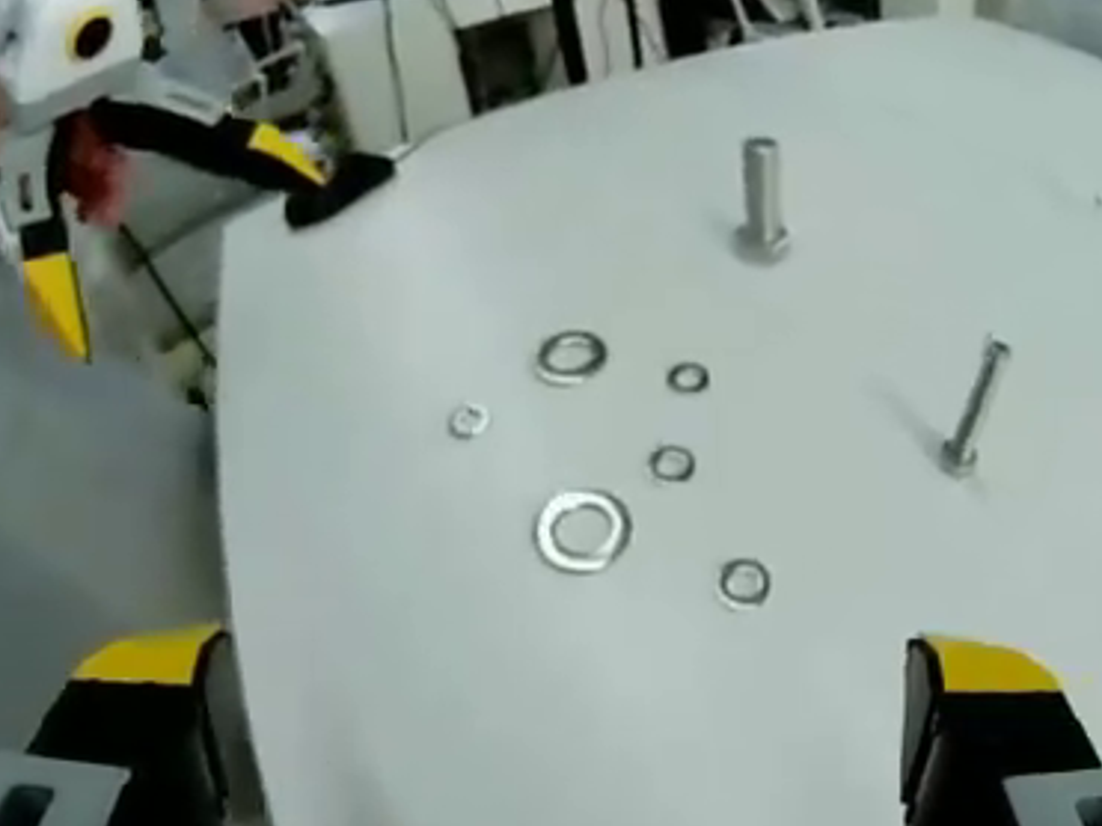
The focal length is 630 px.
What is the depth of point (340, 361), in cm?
32.8
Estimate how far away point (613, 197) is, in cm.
40.9
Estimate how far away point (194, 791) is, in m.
0.061
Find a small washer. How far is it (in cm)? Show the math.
Position in the image: (580, 563)
Opposite edges: (536, 531), (628, 531)
Size in pixels = 628 − 536 = 92 px
Actual size ≈ 3.3 cm
Depth = focal length × actual size / size in pixels = 630 × 3.3 / 92 = 22.6 cm
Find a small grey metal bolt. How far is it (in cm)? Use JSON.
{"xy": [764, 236], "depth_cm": 31.3}
